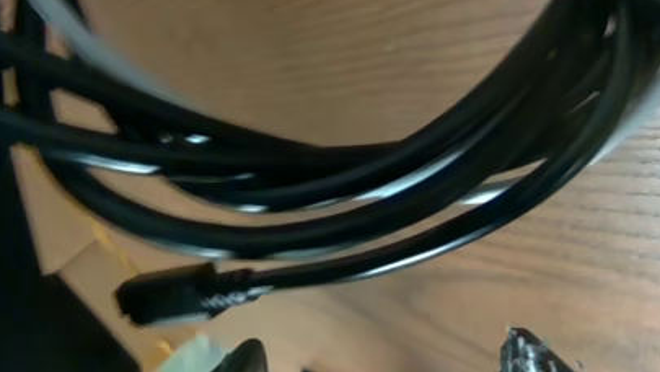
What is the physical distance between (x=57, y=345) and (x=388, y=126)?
0.13m

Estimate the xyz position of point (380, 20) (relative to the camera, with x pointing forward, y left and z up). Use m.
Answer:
(0.160, -0.016, 0.050)

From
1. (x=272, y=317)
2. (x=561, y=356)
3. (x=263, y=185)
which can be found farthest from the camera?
(x=272, y=317)

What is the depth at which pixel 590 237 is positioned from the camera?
0.16m

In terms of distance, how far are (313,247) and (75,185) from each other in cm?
3.5

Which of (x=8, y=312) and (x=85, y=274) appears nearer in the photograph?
(x=8, y=312)

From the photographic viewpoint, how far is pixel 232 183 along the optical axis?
7.6 cm

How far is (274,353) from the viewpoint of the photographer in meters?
0.57

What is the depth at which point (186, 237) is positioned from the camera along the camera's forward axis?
0.256 feet

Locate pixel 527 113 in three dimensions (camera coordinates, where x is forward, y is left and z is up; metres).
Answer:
(0.073, -0.028, 0.010)

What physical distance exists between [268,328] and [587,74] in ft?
1.55

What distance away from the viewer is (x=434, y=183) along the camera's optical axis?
0.07 m

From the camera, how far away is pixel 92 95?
0.244 feet

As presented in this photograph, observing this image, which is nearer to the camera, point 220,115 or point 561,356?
point 561,356

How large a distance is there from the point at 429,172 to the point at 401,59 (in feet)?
0.32

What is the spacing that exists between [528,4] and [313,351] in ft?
1.28

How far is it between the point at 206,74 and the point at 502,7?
16.3 cm

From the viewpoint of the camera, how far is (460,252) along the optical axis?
21.3 cm

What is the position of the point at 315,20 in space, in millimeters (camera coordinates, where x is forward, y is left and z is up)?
(179, 4, 55)

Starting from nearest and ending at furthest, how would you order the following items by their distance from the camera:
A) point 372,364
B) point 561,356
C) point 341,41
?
point 341,41, point 561,356, point 372,364

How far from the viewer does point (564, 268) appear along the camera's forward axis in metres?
0.18

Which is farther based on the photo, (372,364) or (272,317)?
(272,317)

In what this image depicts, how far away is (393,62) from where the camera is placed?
168 mm
